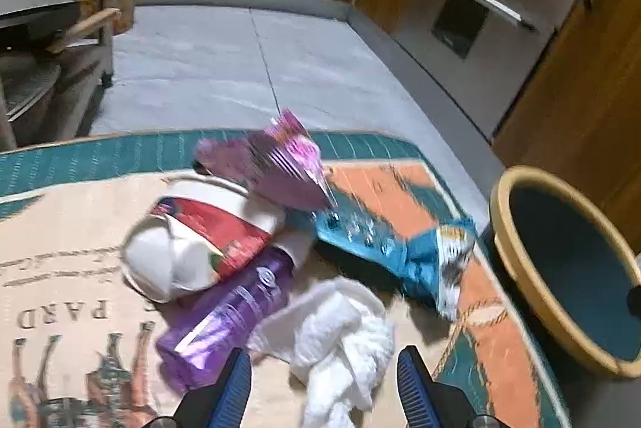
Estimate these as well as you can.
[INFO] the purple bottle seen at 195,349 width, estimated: 3.0 cm
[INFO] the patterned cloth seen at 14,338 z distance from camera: 15.4 cm
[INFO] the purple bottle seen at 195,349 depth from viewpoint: 16.2 cm
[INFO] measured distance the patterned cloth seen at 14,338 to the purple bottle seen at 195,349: 12.0 cm
